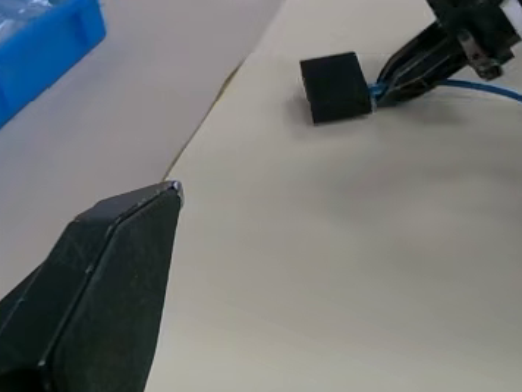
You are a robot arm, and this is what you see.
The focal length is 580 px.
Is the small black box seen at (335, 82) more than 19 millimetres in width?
yes
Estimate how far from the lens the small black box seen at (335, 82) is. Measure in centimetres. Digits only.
43
